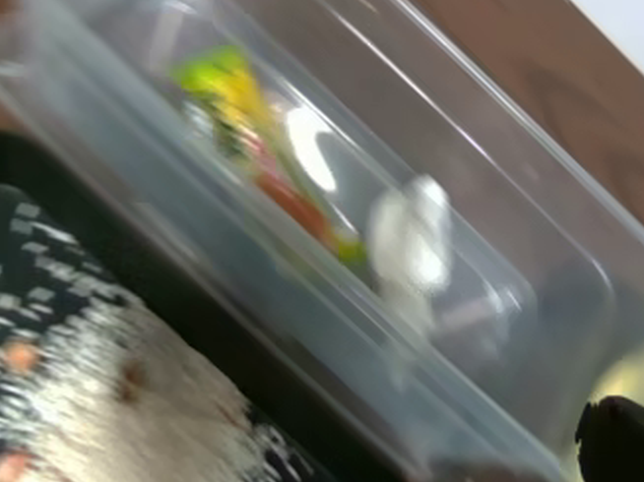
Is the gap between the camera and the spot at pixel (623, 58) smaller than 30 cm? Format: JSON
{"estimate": false}
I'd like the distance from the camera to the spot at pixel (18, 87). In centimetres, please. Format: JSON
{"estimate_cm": 32}
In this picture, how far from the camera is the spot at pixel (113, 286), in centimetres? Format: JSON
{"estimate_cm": 31}
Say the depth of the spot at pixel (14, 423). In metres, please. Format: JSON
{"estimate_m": 0.27}
